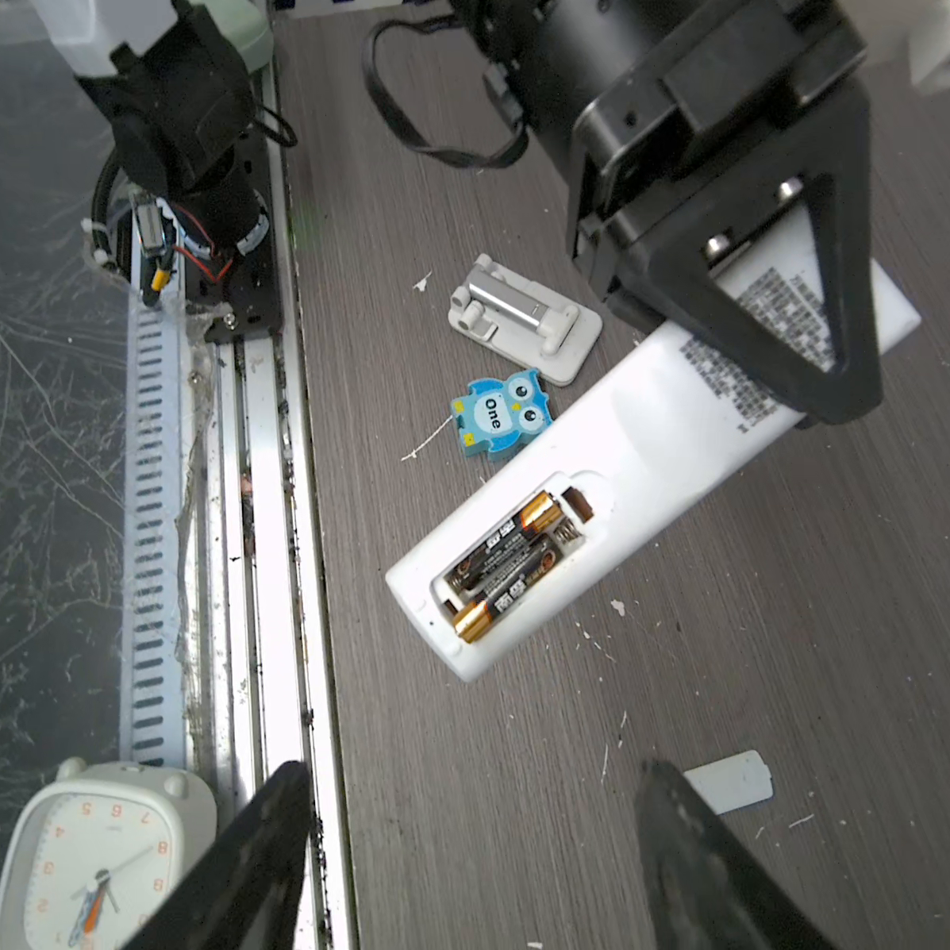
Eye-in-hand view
How far forward is the white remote control, measured from the fingertips along where the gripper points?
[a] 59 cm
[b] 32 cm
[c] 17 cm
[d] 9 cm
Answer: [d] 9 cm
what sideways move puts the gripper in line with the small loose white battery cover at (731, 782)?
[a] 16 cm right
[b] 16 cm left
Answer: [a] 16 cm right
How far would my fingertips travel in a straight line to get to the grey-white tray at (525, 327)?
[a] 324 cm
[b] 36 cm
[c] 74 cm
[d] 155 cm
Answer: [b] 36 cm
How far left or right should I steer the arm to line up with the white remote control?
[a] 5 cm right
[b] 5 cm left
Answer: [a] 5 cm right
What is the forward (approach-axis) distance from the jaw tips to the small loose white battery cover?
[a] 15 cm
[b] 32 cm
Answer: [a] 15 cm
